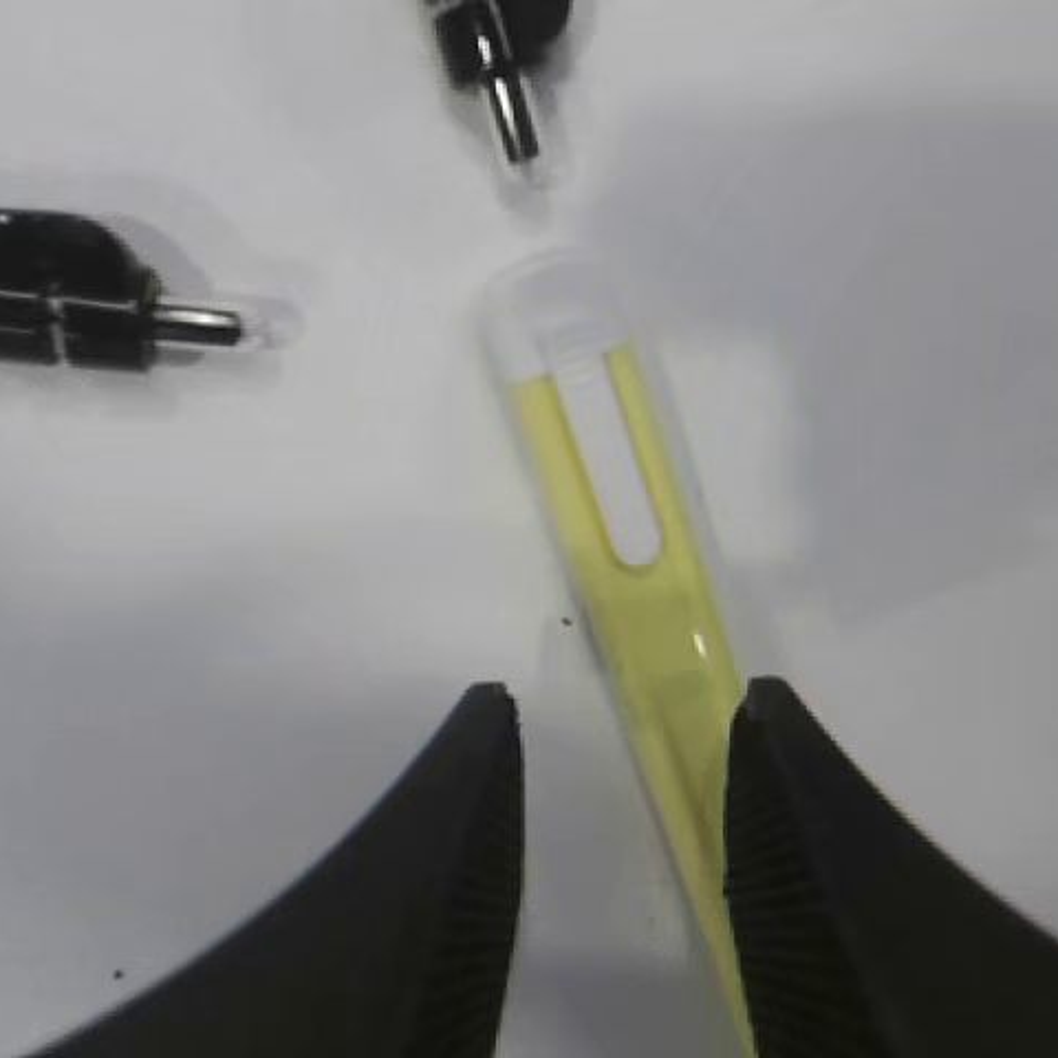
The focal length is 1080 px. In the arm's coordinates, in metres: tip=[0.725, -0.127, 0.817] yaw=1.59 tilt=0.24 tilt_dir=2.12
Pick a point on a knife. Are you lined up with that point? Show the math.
Knife: at (618, 554)
Going straight down, the gripper lands at: (595, 657)
Offset right in the image ≈ 0.002 m
Offset up in the image ≈ 0.014 m
Image right, in the arm's axes = (cos(yaw), sin(yaw)) = (cos(1.59), sin(1.59)) = (-0.019, 1.000)
Image up, in the arm's axes = (-sin(yaw), cos(yaw)) = (-1.000, -0.019)
Move = offset right · image right + offset up · image up = 0.002 · (-0.019, 1.000) + 0.014 · (-1.000, -0.019) = (-0.014, 0.002) m
New position = tip + move = (0.725, -0.127) + (-0.014, 0.002) = (0.711, -0.125) m
Distance to move = √((-0.014)² + 0.002²) = 0.014 m
Lined up (within 0.02 m)? 0.014 < 0.02, so yes
